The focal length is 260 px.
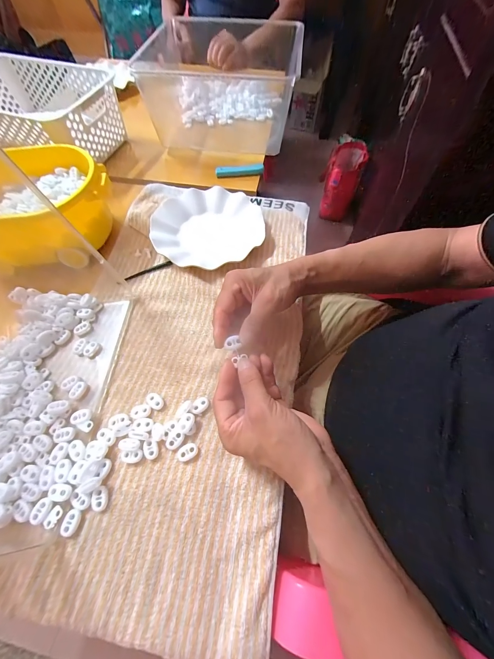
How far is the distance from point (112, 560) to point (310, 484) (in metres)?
0.206

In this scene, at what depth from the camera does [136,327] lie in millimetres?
370

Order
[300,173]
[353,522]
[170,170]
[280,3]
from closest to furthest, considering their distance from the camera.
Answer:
[353,522]
[170,170]
[280,3]
[300,173]

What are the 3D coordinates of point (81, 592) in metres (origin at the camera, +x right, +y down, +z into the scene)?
(-0.151, 0.240, 0.241)

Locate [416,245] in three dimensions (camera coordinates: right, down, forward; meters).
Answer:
(0.229, -0.113, 0.355)

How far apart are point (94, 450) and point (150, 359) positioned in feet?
0.381

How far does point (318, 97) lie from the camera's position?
5.019ft

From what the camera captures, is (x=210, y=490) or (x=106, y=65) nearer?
(x=210, y=490)

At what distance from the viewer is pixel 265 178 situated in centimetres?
137.5

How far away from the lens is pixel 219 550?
0.832 feet

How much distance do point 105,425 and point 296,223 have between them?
427mm

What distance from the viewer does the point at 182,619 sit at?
0.231m

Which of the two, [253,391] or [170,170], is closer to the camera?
[253,391]

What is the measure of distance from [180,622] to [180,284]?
0.371 meters

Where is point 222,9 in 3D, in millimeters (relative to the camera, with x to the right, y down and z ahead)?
(-93, -1197, 989)

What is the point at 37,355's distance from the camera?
0.341m

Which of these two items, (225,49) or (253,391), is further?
(225,49)

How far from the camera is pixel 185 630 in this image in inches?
8.97

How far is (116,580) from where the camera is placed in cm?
24.4

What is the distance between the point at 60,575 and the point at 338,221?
4.417 ft

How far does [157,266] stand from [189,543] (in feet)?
1.163

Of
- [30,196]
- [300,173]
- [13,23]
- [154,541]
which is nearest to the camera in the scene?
[154,541]

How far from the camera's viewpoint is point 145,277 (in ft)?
1.346
